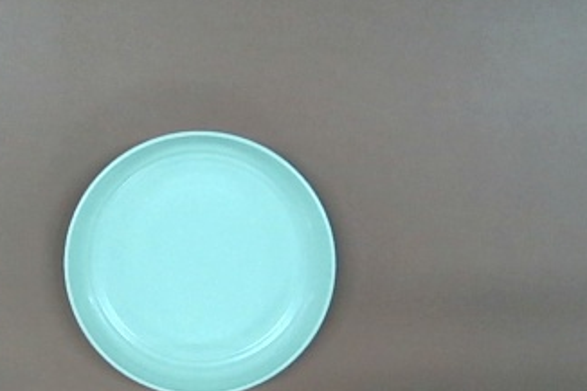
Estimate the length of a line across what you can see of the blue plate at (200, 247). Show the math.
Actual size ≈ 19.6 cm
Edge pixels: (65, 263), (334, 263)
Apparent size = 334 - 65 = 269 px
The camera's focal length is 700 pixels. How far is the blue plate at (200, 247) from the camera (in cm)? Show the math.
Depth = focal length × actual size / apparent size = 700 × 19.6 / 269 = 51.0 cm
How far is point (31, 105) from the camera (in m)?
0.510
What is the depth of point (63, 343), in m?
0.548
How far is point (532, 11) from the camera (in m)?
0.494
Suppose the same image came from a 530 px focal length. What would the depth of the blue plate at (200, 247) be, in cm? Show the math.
Depth = focal length × actual size / apparent size = 530 × 19.6 / 269 = 38.6 cm
